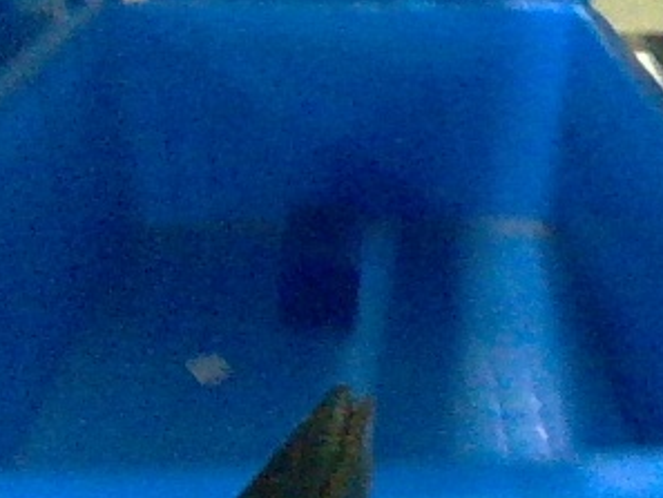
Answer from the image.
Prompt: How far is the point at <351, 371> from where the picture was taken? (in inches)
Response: It's roughly 19.9 inches from the lens.

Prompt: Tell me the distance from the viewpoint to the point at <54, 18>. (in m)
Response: It's 0.865 metres away.

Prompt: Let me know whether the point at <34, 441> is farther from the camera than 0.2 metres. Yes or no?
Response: yes

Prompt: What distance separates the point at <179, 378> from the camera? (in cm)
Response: Roughly 50.3 centimetres.

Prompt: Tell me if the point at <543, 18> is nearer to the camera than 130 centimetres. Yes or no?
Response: yes

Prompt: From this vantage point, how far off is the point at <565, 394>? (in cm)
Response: Around 47.6 centimetres.

